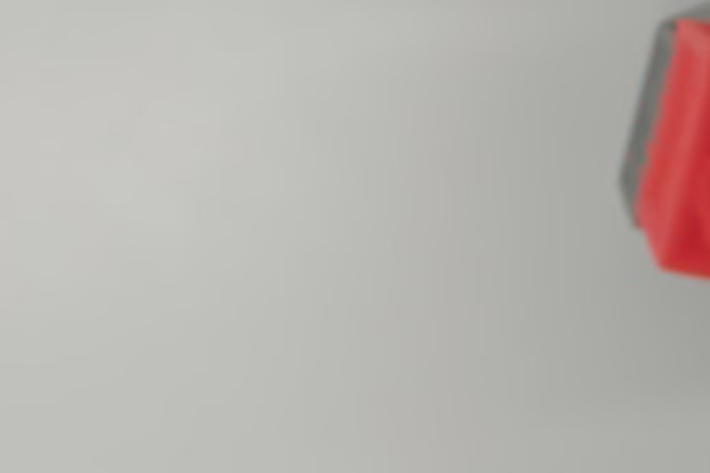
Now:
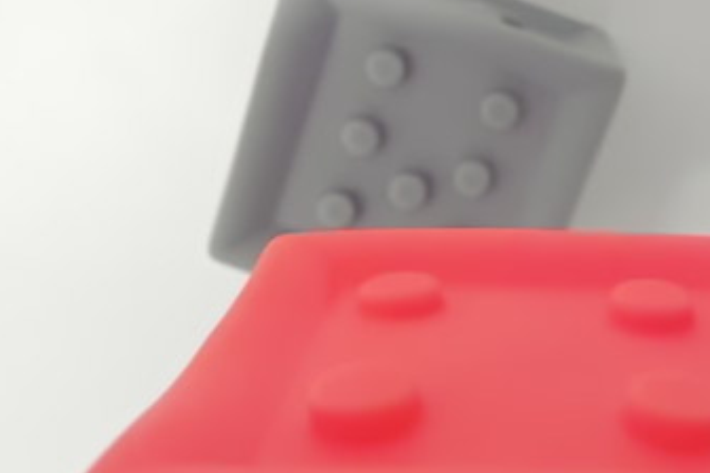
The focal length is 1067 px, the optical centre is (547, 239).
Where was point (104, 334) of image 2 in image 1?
[509, 297]
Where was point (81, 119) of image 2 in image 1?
[491, 157]
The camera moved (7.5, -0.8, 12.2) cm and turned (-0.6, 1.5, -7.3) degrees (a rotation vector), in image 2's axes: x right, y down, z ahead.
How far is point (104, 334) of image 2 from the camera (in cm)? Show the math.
In image 1: (509, 297)
Lens distortion: small
With the camera's turn undone = (509, 297) rotated by (0.6, -1.5, 7.3) degrees = (475, 279)
Parallax in x = 475 - 104 = 371 px
Pixels from centre = 475 - 547 = -72 px
Depth = (focal length * move right - pixels from centre * move ahead) / parallax = (1067 * 7.5 - (-72) * 12.2) / 371 = (8002.5 - (-878.4)) / 371 = 8880.9 / 371 = 23.9 cm
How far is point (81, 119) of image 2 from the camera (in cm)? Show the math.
In image 1: (491, 157)
Lens distortion: small
With the camera's turn undone = (491, 157) rotated by (0.6, -1.5, 7.3) degrees = (475, 137)
Parallax in x = 475 - 81 = 394 px
Pixels from centre = 475 - 547 = -72 px
Depth = (focal length * move right - pixels from centre * move ahead) / parallax = (1067 * 7.5 - (-72) * 12.2) / 394 = (8002.5 - (-878.4)) / 394 = 8880.9 / 394 = 22.5 cm
